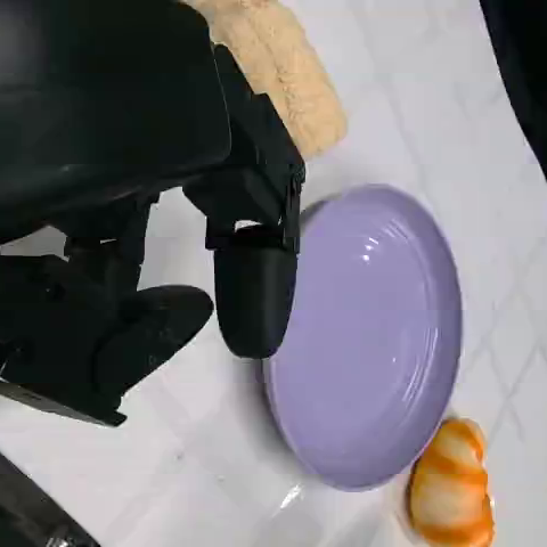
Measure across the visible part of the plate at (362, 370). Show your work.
Actual span ≈ 20.3 cm
Edges: (330, 483), (409, 197)
Span in pixels = √((409 − 330)² + (483 − 197)²) = 297 px
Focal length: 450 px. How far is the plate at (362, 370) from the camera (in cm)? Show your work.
Depth = focal length × actual span / span in pixels = 450 × 20.3 / 297 = 30.8 cm
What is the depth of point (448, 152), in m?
0.397
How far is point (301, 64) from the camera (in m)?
0.209
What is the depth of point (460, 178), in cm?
41.1
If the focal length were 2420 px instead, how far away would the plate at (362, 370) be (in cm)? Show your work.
Depth = focal length × actual span / span in pixels = 2420 × 20.3 / 297 = 165.4 cm
